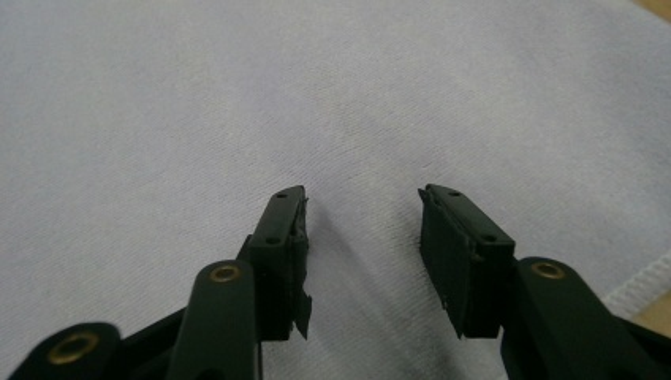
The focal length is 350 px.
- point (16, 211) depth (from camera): 149 mm.
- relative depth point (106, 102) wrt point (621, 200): 30 mm.
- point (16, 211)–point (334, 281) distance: 145 mm.
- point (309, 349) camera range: 104 mm.
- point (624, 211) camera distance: 137 mm.
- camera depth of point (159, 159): 156 mm.
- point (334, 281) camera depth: 113 mm.
